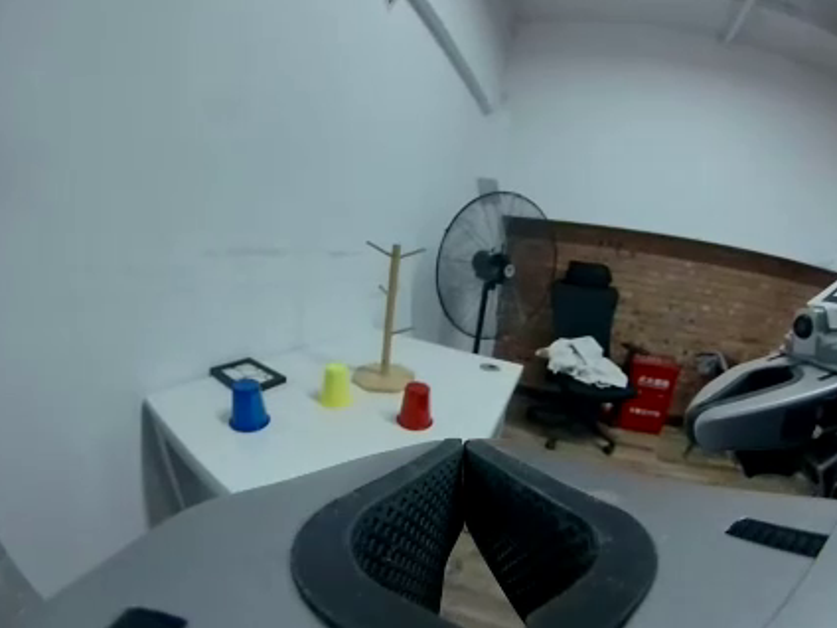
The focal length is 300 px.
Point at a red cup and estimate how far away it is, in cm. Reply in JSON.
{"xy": [415, 413], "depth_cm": 54.6}
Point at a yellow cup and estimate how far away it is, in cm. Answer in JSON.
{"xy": [336, 390], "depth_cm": 57.6}
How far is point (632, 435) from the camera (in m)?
1.886
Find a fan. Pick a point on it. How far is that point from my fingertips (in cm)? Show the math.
Where the fingertips would meet: at (477, 432), depth ≈ 11.0 cm
Fan: at (498, 245), depth ≈ 158.2 cm
Ahead = object depth - fingertip depth = 158.2 - 11.0 = 147.2 cm
Right of the fingertips ≈ 21.6 cm
Down from the fingertips ≈ -31.8 cm
Straight-line distance = √(ahead² + right² + down²) = √(147.2² + 21.6² + (-31.8)²) = 152.1 cm
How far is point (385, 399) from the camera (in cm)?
64.3
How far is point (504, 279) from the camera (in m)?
1.555
